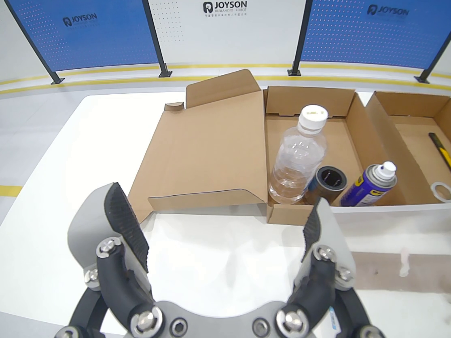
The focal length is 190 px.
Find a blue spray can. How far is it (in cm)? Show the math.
Position in the image: (369, 184)
Opposite edges: (359, 177), (380, 198)
Span in pixels = √((380 - 359)² + (198 - 177)²) = 30 px
True span ≈ 4.5 cm
Depth = focal length × true span / span in pixels = 190 × 4.5 / 30 = 28.5 cm
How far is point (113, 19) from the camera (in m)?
1.811
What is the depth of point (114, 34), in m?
1.936
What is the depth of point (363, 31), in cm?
174.2
